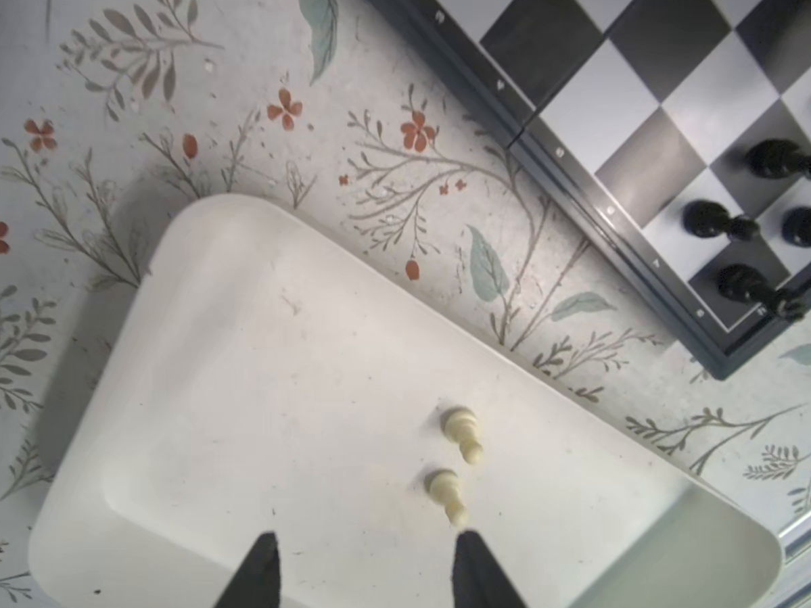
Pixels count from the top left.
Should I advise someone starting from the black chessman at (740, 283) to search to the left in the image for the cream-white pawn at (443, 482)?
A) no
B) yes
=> B
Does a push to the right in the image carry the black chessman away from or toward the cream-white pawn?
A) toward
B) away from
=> B
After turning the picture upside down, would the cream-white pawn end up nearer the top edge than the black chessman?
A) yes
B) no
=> A
